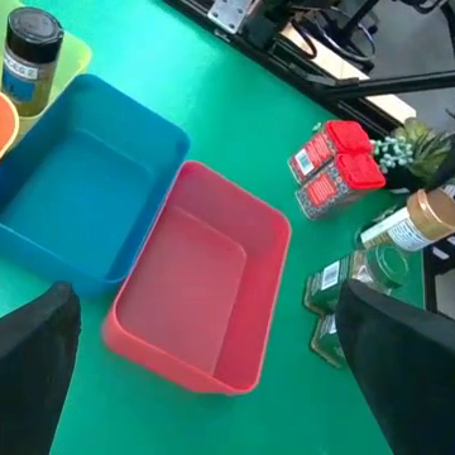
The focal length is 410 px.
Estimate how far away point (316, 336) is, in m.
0.43
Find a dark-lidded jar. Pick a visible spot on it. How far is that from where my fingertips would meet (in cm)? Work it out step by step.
Where the fingertips would meet: pixel (207, 303), depth ≈ 11.0 cm
Dark-lidded jar: pixel (34, 36), depth ≈ 32.9 cm
Forward = object depth − fingertip depth = 32.9 − 11.0 = 21.9 cm
Right of the fingertips ≈ -11.9 cm
Down from the fingertips ≈ -17.8 cm
Distance = √(forward² + right² + down²) = √(21.9² + (-11.9)² + (-17.8)²) = 30.6 cm
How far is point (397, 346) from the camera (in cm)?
8.0
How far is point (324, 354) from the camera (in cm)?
42.4
